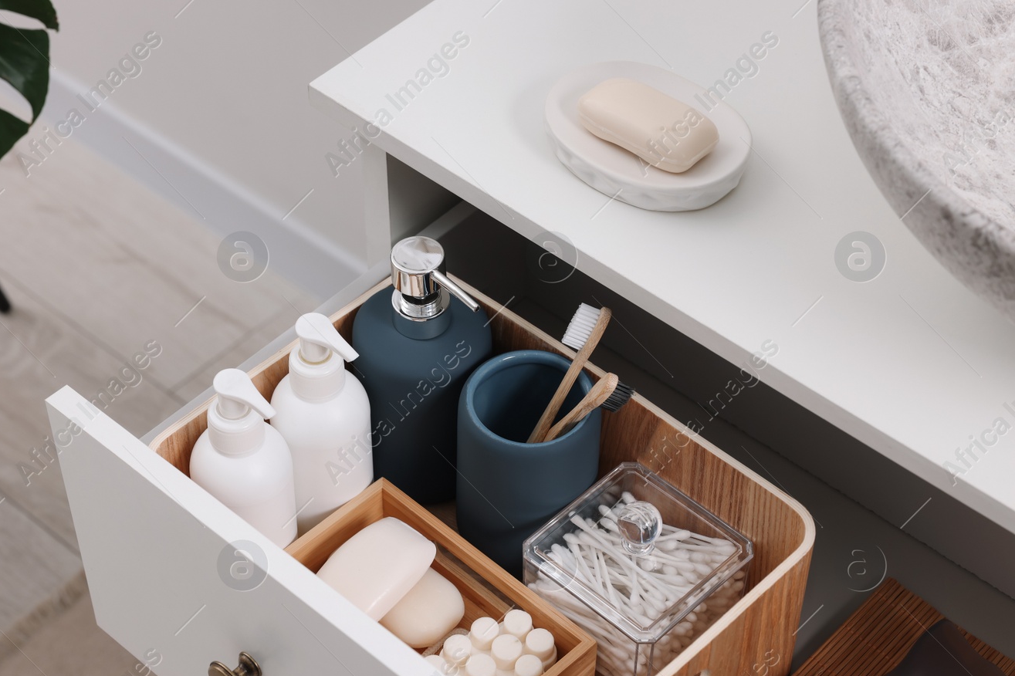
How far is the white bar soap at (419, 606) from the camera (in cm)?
143.8
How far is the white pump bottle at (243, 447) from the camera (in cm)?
139.5
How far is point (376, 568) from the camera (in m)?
1.412
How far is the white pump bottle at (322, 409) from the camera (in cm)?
142.1
